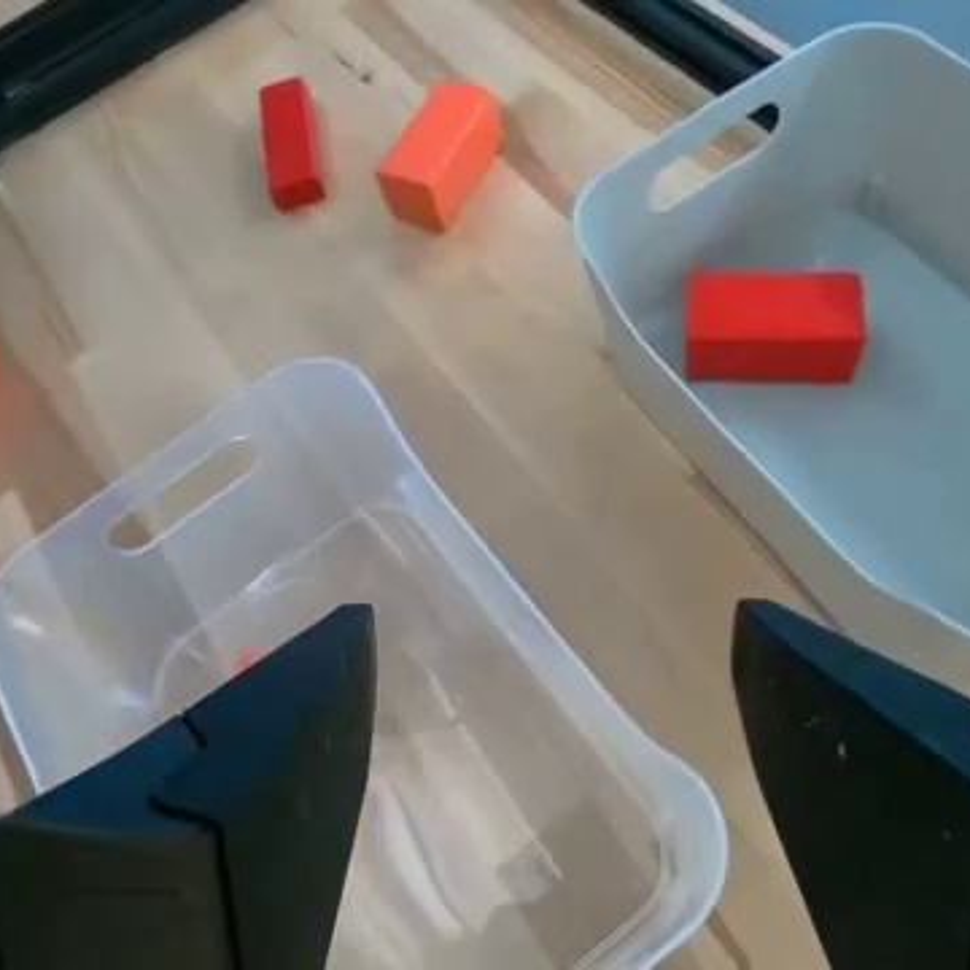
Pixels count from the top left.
Should you shift left or right to be lined up with the orange block at x=440, y=160?
Answer: left
Tell me which way, left or right, the TCP should go for the red block at x=774, y=321.
Answer: right
How far ahead of the fingertips, along the gripper's axis, is the red block at x=774, y=321? (in millimeters)
Answer: 213 mm
